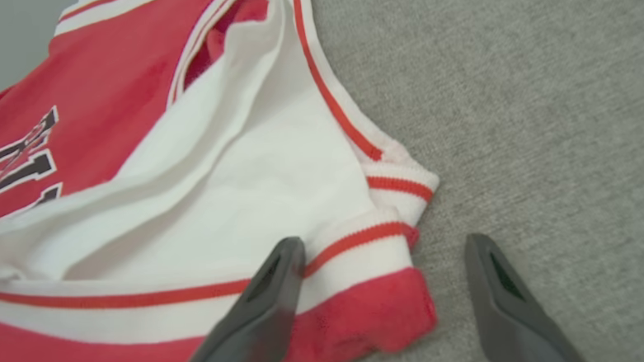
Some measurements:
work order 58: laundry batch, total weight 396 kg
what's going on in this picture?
a red and white striped garment lies folded over on a grey surface, with two dark gripper fingers reaching in at the bottom.

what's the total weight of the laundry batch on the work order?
the laundry batch weighs 396 kg in total.

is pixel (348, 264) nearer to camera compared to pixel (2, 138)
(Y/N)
Y

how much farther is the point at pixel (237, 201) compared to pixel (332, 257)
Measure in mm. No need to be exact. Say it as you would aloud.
twenty-six millimetres

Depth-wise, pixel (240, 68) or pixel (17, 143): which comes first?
pixel (240, 68)

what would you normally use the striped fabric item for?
wearing as clothing

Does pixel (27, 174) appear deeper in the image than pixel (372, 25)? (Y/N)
Y

